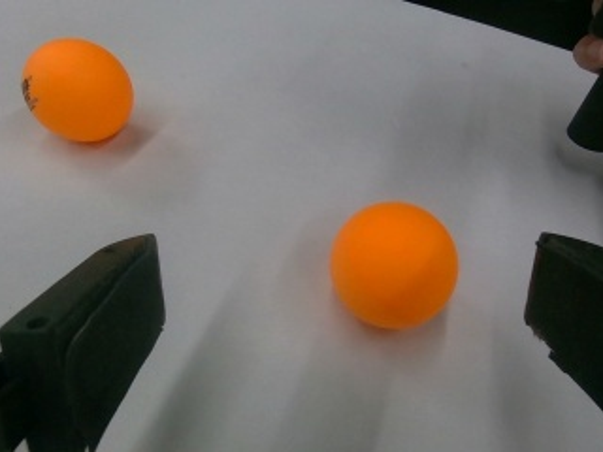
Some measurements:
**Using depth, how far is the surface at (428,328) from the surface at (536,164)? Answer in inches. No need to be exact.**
5 in

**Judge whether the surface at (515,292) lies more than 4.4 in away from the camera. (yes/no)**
Yes

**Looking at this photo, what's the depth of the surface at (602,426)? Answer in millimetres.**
126 mm

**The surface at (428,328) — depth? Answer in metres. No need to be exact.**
0.14 m

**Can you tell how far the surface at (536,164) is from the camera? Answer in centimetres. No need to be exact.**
22 cm

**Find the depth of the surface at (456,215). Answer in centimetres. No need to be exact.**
18 cm

